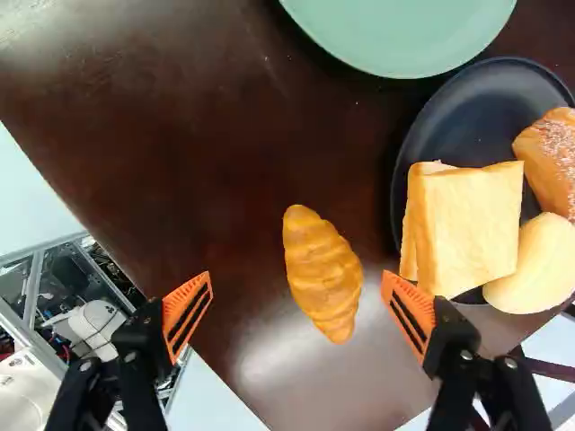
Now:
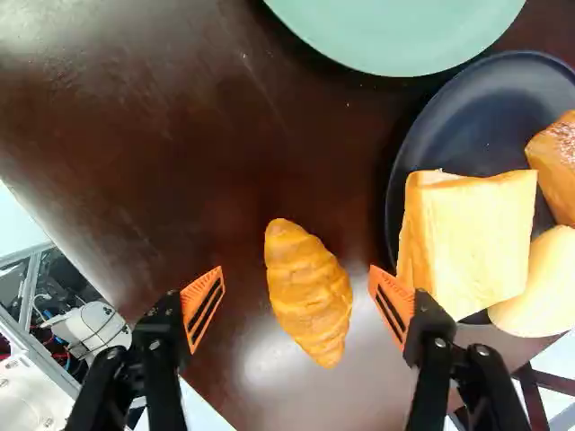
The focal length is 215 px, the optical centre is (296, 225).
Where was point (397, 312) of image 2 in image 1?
moved
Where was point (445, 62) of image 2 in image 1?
[442, 66]
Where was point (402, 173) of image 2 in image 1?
[405, 165]
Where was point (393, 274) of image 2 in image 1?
[398, 256]
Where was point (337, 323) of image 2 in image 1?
[350, 299]
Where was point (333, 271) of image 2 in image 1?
[346, 251]
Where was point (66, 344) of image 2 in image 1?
[68, 343]
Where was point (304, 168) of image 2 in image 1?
[317, 160]
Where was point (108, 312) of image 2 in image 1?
[110, 310]
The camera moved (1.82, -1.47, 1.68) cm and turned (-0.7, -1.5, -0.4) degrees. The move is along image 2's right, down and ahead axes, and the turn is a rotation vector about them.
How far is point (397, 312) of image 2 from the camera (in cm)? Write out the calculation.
In image 1: it moved, so can't triangulate
Estimated depth ≈ 13.5 cm
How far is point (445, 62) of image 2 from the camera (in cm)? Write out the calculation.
In image 1: (442, 66)
Lens distortion: small
Without the rotation = (442, 66) rotated by (0.7, 1.5, 0.4) degrees = (453, 60)
Parallax in x = 453 − 445 = 8 px, too small to triangulate
Estimated depth ≈ 16.0 cm
